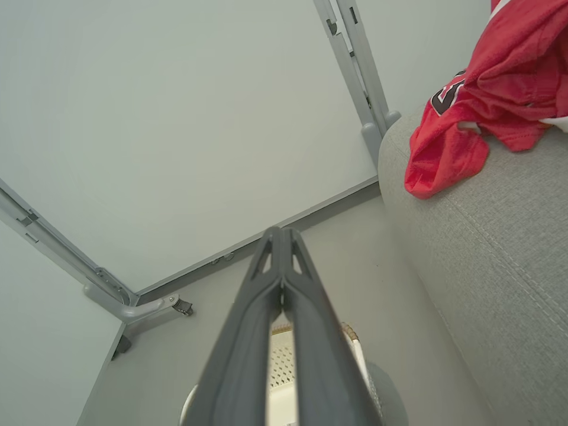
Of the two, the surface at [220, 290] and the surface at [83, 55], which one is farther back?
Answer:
The surface at [220, 290]
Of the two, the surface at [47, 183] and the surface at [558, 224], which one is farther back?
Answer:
The surface at [47, 183]
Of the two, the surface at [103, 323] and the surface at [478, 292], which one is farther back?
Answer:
The surface at [103, 323]
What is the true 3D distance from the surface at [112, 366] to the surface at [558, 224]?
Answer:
44.9 inches
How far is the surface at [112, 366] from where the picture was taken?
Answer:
35.7 inches
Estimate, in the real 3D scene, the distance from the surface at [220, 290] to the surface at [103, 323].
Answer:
14.0 inches
